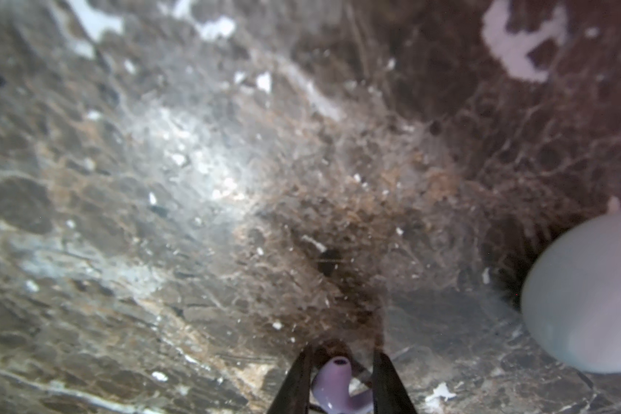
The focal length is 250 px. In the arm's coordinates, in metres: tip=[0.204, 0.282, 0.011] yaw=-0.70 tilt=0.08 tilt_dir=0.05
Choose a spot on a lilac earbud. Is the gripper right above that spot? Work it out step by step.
Lilac earbud: pixel (336, 382)
Spot straight below the gripper: (341, 365)
Offset right in the image ≈ -0.002 m
Offset up in the image ≈ -0.002 m
Image right, in the arm's axes = (cos(yaw), sin(yaw)) = (cos(-0.70), sin(-0.70)) = (0.765, -0.644)
Image up, in the arm's axes = (-sin(yaw), cos(yaw)) = (0.644, 0.765)
Move = offset right × image right + offset up × image up = -0.002 × (0.765, -0.644) + (-0.002) × (0.644, 0.765) = (-0.003, 0.000) m
Target = tip + move = (0.204, 0.282) + (-0.003, 0.000) = (0.201, 0.282) m
Distance to move = √((-0.003)² + 0.000²) = 0.003 m
Lined up (within 0.02 m)? 0.003 < 0.02, so yes
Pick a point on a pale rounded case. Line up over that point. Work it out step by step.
Pale rounded case: pixel (613, 292)
Spot straight below the gripper: (341, 365)
Offset right in the image ≈ 0.069 m
Offset up in the image ≈ 0.045 m
Image right, in the arm's axes = (cos(yaw), sin(yaw)) = (cos(-0.70), sin(-0.70)) = (0.765, -0.644)
Image up, in the arm's axes = (-sin(yaw), cos(yaw)) = (0.644, 0.765)
Move = offset right × image right + offset up × image up = 0.069 × (0.765, -0.644) + 0.045 × (0.644, 0.765) = (0.082, -0.010) m
Target = tip + move = (0.204, 0.282) + (0.082, -0.010) = (0.286, 0.272) m
Distance to move = √(0.082² + (-0.010)²) = 0.083 m
Lined up before the move (within 0.02 m)? 0.083 ≥ 0.02, so no
